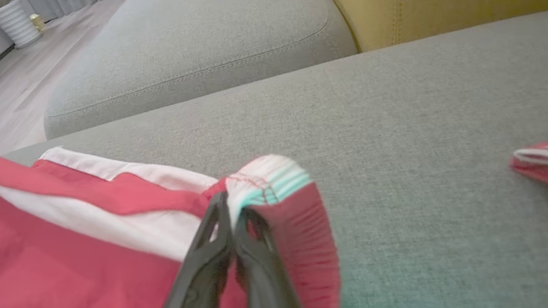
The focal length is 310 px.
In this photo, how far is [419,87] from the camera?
0.779ft

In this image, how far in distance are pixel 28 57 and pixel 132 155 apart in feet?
9.783

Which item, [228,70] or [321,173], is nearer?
[321,173]

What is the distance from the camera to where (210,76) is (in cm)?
46.2

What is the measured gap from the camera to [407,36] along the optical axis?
414 mm

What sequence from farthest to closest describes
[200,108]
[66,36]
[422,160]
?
[66,36], [200,108], [422,160]

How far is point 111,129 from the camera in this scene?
0.319 m

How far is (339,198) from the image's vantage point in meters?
0.173

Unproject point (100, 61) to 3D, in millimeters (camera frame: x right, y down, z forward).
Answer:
(-316, -170, 538)

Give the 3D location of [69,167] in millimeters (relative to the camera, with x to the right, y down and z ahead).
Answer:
(-170, 11, 237)

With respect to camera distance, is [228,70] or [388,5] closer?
[388,5]

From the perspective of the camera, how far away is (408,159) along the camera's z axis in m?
0.184

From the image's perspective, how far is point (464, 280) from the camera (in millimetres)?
131

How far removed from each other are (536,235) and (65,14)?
440.6 centimetres

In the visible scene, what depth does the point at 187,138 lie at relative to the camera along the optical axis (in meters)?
0.256

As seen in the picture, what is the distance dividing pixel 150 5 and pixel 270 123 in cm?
59.7

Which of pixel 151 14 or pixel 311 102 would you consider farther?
pixel 151 14

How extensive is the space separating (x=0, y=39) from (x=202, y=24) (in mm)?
3403

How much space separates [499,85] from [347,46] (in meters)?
0.292

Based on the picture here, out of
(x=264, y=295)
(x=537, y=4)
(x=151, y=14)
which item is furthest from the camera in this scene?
(x=151, y=14)

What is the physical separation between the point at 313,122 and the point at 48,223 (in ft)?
0.608

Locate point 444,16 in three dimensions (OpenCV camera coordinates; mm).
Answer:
(193, -156, 390)

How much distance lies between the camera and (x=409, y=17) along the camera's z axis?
0.399 meters
